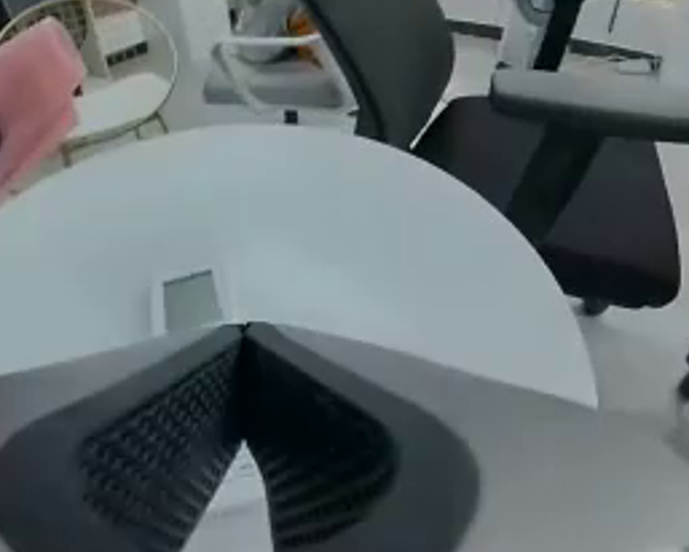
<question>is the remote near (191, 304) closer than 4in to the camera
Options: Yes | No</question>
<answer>No</answer>
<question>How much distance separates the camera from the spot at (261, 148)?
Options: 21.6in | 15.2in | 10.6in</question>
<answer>15.2in</answer>
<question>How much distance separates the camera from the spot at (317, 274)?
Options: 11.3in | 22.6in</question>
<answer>11.3in</answer>
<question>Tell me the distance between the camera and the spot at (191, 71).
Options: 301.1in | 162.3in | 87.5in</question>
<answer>87.5in</answer>
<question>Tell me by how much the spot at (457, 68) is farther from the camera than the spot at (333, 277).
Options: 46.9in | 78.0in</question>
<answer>78.0in</answer>
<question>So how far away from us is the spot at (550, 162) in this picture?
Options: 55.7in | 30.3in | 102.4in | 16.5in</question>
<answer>16.5in</answer>
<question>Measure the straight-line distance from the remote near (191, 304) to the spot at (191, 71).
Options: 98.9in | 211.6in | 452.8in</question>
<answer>98.9in</answer>
